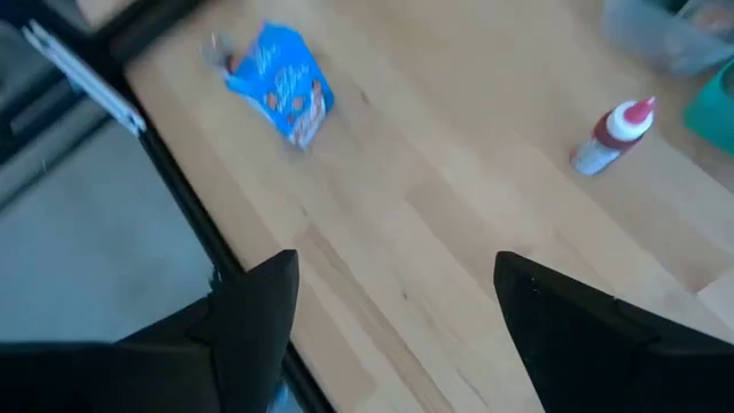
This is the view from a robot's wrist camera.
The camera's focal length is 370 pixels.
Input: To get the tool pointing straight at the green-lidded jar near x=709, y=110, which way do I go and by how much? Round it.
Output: right 30 cm and up 2 cm
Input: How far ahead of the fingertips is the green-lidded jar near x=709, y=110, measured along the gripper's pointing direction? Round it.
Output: 25 cm
